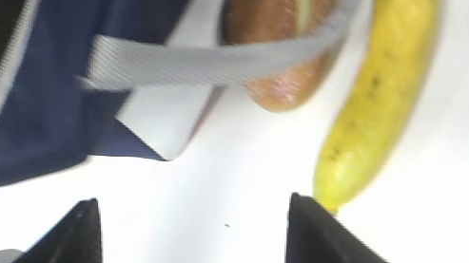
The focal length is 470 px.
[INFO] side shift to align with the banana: 12 cm to the right
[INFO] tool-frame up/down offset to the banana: 3 cm up
